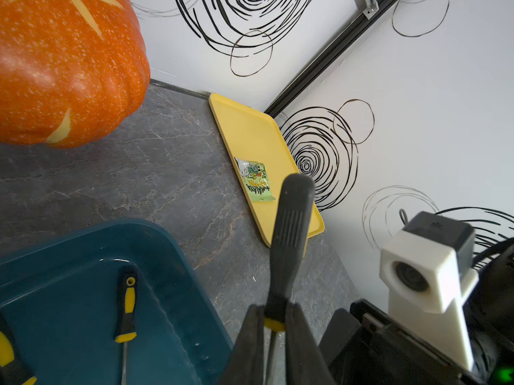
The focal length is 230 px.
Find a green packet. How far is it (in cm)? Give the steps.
Pixel: (256, 180)
Endpoints: (249, 161), (263, 201)
Size in the image = √((263 - 249)² + (201 - 161)²) = 42 px
Real size ≈ 9.1 cm
Distance from the camera = focal length × real size / size in the image = 230 × 9.1 / 42 = 49.8 cm
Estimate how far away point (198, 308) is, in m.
0.233
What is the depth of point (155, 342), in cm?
23.7
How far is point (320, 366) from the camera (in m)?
0.061
